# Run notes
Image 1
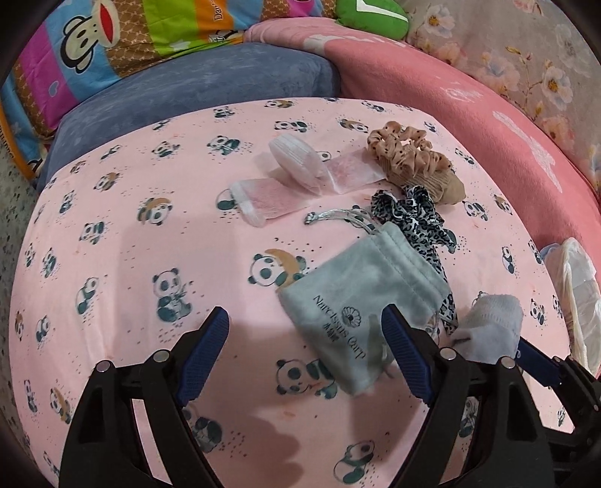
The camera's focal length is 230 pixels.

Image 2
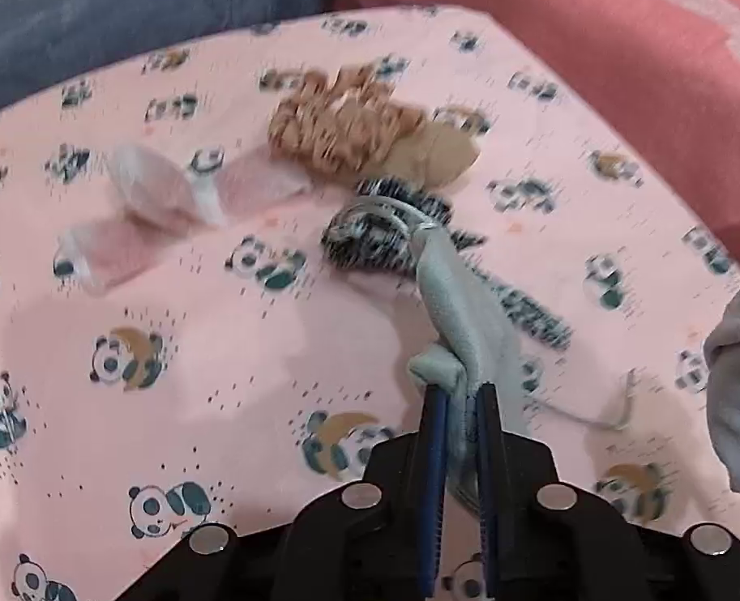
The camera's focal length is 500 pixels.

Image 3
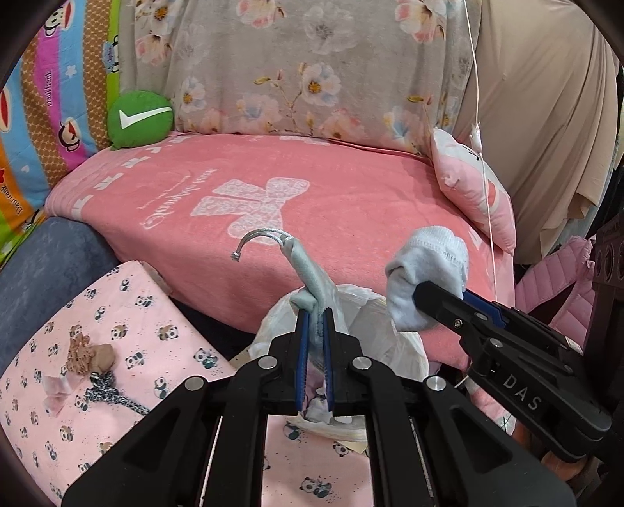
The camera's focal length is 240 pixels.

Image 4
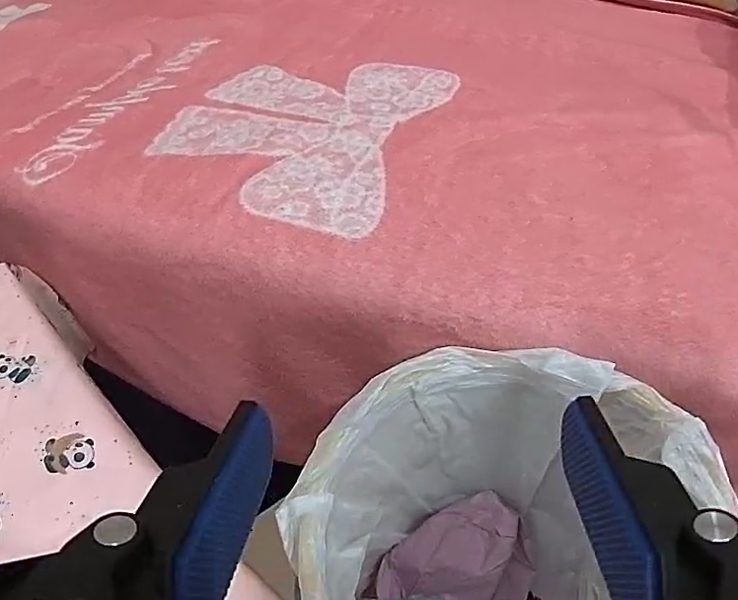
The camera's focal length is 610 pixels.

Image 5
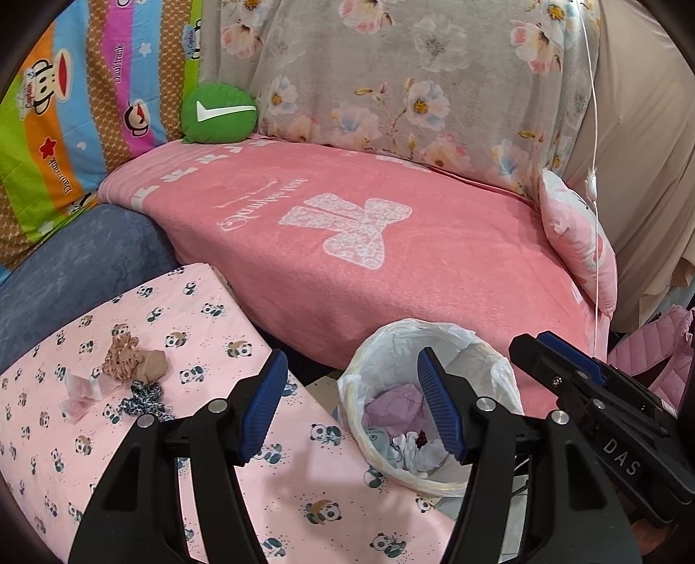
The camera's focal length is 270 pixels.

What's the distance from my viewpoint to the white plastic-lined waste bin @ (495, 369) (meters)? 0.334 metres.
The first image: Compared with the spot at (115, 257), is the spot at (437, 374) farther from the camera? Nope.
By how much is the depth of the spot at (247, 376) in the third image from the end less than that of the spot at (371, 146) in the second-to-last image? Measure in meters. 0.410 metres.
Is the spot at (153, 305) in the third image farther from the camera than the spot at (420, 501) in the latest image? Yep.
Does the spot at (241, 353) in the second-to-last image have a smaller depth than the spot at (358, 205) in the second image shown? Nope.
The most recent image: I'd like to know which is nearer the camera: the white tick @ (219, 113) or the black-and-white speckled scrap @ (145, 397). The black-and-white speckled scrap.
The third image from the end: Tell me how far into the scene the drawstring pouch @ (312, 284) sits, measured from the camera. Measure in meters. 0.134 metres.
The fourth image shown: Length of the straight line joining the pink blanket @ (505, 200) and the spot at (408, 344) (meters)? 0.136 metres.
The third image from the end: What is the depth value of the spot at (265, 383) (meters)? 0.072 metres.
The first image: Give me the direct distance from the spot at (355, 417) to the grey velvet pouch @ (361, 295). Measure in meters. 0.074 metres.
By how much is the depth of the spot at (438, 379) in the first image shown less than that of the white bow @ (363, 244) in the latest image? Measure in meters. 0.398 metres.
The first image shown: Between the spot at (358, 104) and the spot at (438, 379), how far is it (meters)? 0.330 metres.
